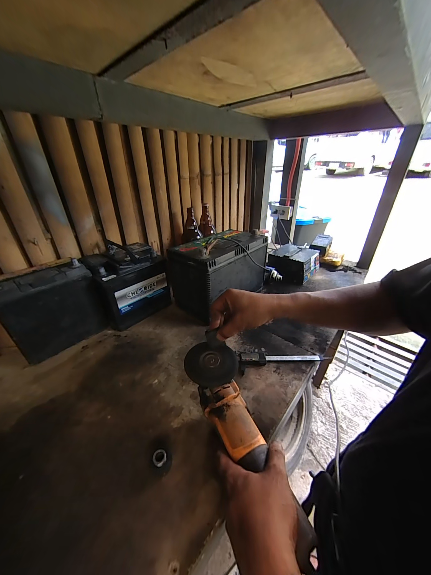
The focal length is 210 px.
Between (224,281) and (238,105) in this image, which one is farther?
(238,105)

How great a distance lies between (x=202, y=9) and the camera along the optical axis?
0.285 metres

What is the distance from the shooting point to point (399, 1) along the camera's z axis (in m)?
0.168

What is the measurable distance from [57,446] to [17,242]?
1.524ft

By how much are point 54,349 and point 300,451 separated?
1221mm

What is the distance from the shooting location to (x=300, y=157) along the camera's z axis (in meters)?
1.061

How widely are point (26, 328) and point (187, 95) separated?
75.2 cm

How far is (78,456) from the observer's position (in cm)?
33.7

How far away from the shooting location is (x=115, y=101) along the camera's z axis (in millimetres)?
532

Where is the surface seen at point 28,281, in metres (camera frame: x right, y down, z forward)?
(-0.414, -0.013, 0.461)

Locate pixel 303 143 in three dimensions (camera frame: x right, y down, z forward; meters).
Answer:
(0.427, -0.699, 1.010)

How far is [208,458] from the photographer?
329 millimetres

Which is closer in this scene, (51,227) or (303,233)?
(51,227)

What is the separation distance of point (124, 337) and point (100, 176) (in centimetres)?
47.3

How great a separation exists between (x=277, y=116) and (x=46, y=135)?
869 mm

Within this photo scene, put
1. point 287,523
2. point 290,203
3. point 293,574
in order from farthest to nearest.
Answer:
point 290,203, point 287,523, point 293,574

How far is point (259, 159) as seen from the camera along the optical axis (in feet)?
3.463

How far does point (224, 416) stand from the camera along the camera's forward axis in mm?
329

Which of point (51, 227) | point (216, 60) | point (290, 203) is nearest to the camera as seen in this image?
point (216, 60)

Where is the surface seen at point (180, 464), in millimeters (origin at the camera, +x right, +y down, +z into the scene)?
(-55, 275, 324)

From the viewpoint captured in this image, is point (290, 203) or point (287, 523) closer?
point (287, 523)

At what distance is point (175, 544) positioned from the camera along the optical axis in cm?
25.6

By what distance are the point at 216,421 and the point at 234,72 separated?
2.344 ft
